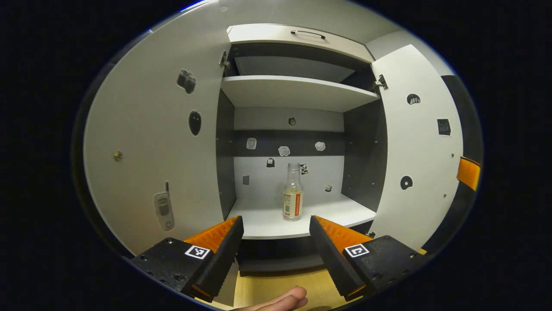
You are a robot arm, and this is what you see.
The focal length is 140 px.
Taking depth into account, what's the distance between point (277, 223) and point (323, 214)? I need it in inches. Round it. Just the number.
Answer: 6
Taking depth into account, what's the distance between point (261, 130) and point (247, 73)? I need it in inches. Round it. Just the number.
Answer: 11
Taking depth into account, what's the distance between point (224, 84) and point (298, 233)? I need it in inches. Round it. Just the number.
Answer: 19
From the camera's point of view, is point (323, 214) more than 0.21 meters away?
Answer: yes
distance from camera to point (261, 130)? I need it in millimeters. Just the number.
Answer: 522
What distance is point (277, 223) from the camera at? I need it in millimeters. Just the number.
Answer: 359
